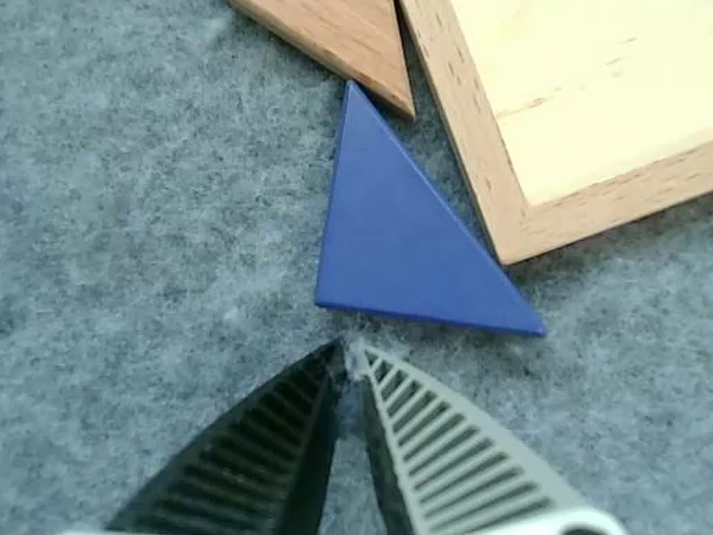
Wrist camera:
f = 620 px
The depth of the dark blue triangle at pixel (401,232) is 12.5 cm.
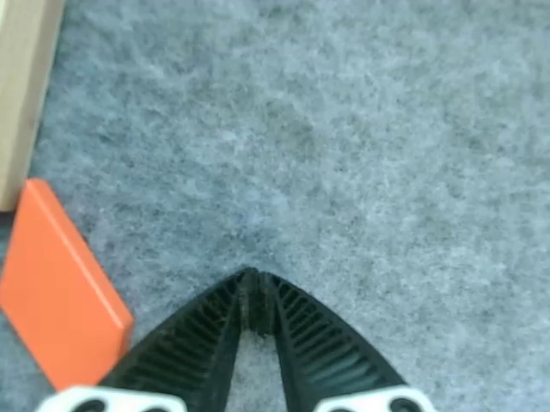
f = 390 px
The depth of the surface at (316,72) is 13.1 cm.
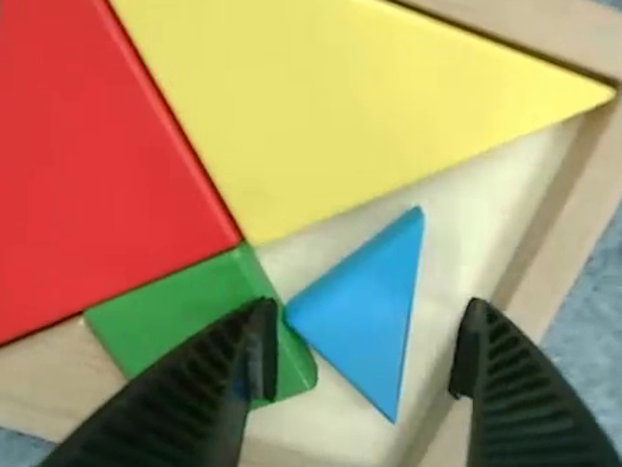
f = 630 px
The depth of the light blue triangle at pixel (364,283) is 12.2 cm.
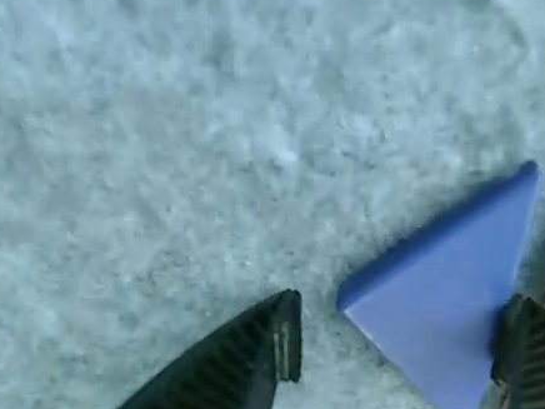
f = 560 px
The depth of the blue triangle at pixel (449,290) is 11.5 cm.
